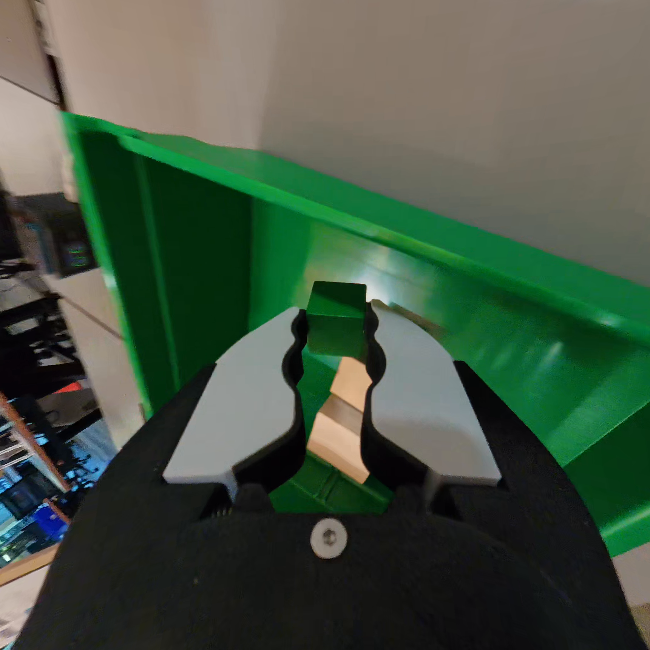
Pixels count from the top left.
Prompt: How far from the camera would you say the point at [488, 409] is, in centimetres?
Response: 7.5 cm

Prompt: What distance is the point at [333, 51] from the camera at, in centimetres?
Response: 15.6 cm

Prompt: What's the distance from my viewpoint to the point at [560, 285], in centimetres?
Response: 7.7 cm

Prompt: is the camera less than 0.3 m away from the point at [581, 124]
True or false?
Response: True

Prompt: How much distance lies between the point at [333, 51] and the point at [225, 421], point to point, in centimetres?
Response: 18.3 cm

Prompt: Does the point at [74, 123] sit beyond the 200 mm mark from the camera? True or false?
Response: False

